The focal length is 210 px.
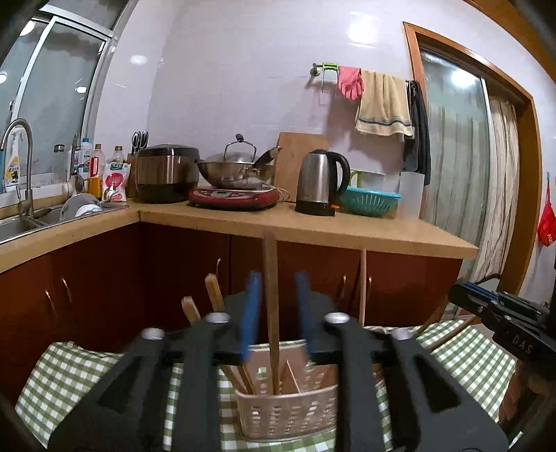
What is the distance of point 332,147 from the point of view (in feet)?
3.34

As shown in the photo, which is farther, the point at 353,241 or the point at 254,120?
the point at 254,120

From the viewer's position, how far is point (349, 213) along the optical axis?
85.0cm

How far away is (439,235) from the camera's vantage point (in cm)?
58.2

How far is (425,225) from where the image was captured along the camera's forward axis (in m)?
0.74

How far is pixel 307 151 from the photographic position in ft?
3.32

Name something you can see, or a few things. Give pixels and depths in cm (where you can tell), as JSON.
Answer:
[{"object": "brown counter", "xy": [348, 229], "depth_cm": 56.2}, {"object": "green checked tablecloth", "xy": [70, 376]}, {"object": "kettle", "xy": [321, 181], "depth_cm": 71.8}, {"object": "beige perforated basket", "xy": [288, 414]}]

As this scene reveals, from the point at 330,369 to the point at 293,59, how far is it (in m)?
1.33

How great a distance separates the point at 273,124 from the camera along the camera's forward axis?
1.04 m

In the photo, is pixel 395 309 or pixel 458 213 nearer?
pixel 395 309

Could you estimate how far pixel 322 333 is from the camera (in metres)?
0.07

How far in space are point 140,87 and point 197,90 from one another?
0.45 meters

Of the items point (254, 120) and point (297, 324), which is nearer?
point (297, 324)

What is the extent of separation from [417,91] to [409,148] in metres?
0.34

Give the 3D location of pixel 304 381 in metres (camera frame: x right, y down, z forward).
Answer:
(0.033, 0.200, 0.218)

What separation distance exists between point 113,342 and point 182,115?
1.24 m

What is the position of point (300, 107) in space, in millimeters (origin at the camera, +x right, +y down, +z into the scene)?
(115, -613, 1003)

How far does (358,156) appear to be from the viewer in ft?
3.30
